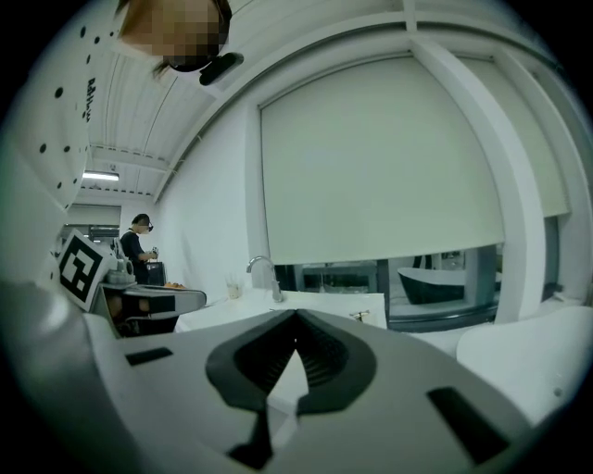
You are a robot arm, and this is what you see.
Is the surface at column 259, row 133 further away from the camera than the surface at column 241, row 156? Reply YES or NO.
=> YES
what depth is the surface at column 392, row 205 at
Answer in centimetres. Roughly is fine.
=> 65 centimeters
Between the surface at column 222, row 154 and the surface at column 310, row 219, which is nearer the lens?
=> the surface at column 310, row 219
Depth comparison between the surface at column 345, row 148 and the surface at column 395, row 205: which is farther?
=> the surface at column 345, row 148
